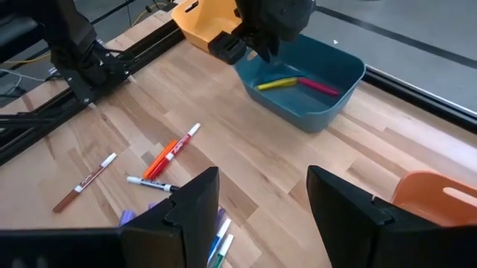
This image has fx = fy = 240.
If a person carried the orange bin at (437, 198) to the yellow marker at (285, 82), would they be moving it farther from the camera or closer to the camera?
Answer: farther
is the yellow marker at (285, 82) on the right or left of the robot hand in this shot?
Answer: right
Which direction, right or left, would a robot push the orange bin at (437, 198) to get it to the green marker at (220, 256)?
Answer: left
Suppose the gripper extends 3 inches forward. Do the fingertips end up short of the point level with the green marker at (220, 256)?
Answer: Yes
Tell me if the gripper is on the right or left side of the blue marker at (226, 225) as shown in the photo.
Answer: right
